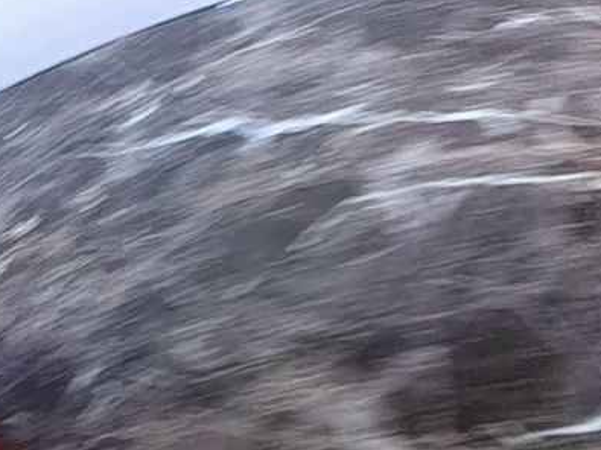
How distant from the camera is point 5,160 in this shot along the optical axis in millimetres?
361

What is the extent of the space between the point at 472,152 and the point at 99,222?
0.699ft

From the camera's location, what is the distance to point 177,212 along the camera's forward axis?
283 millimetres

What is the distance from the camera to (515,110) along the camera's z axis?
0.260 metres

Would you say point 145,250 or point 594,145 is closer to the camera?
point 594,145

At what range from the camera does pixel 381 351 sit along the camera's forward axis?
214 mm

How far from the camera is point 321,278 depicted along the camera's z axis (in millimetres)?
239

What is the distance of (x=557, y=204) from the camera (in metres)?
0.226

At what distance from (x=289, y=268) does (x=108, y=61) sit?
0.250 metres

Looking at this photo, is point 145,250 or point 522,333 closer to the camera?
point 522,333

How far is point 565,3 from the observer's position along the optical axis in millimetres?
292

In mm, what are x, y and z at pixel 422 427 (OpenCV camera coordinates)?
(50, 80, 193)

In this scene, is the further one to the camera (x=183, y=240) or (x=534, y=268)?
(x=183, y=240)

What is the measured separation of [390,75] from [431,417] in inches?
7.49

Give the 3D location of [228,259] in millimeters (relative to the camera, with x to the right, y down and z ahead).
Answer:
(-36, 17, 258)

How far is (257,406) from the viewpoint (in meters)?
0.216

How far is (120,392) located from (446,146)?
0.671 feet

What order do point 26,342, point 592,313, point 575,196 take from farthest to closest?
point 26,342, point 575,196, point 592,313

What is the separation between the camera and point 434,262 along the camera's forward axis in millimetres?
229

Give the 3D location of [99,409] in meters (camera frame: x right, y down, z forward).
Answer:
(-0.099, 0.091, 0.233)

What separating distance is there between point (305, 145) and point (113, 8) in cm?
24.8

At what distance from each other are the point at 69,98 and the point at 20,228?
118 millimetres

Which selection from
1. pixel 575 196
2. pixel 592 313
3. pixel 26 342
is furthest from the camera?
pixel 26 342
